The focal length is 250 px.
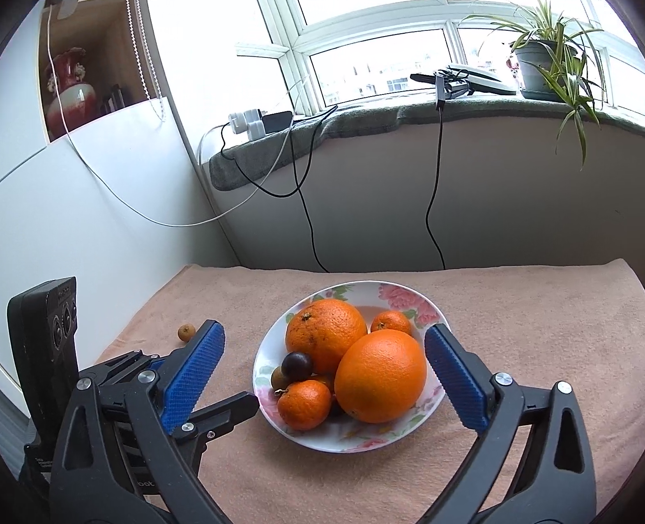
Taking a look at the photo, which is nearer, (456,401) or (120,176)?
(456,401)

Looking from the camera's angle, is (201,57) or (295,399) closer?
(295,399)

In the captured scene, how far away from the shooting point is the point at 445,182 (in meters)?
0.345

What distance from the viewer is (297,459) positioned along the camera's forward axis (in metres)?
0.160

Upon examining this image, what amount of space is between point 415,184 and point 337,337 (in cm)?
28.4

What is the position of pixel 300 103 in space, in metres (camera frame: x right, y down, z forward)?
(-0.105, -0.736, 1.004)

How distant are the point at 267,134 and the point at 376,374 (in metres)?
0.479

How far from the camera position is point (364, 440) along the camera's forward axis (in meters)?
0.142

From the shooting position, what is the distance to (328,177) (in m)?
0.413

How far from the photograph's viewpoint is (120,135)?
13.06 inches

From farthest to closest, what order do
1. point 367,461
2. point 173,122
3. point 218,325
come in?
point 173,122 > point 367,461 > point 218,325

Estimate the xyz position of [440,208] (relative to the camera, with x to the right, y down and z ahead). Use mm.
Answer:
(191, -85, 372)

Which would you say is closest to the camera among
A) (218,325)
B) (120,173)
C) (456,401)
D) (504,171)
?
(456,401)

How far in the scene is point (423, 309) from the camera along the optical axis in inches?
8.67

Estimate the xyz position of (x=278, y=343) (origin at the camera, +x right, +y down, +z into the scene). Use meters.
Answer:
(-0.045, 0.083, 0.244)

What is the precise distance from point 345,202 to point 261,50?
839 millimetres

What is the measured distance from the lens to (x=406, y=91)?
35.16 inches

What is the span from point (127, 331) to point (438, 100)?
2.119ft

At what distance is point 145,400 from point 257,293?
0.309 metres

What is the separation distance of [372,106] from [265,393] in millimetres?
413

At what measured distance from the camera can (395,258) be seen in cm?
45.9

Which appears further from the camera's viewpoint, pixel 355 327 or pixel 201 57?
pixel 201 57

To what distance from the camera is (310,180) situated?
1.410 feet
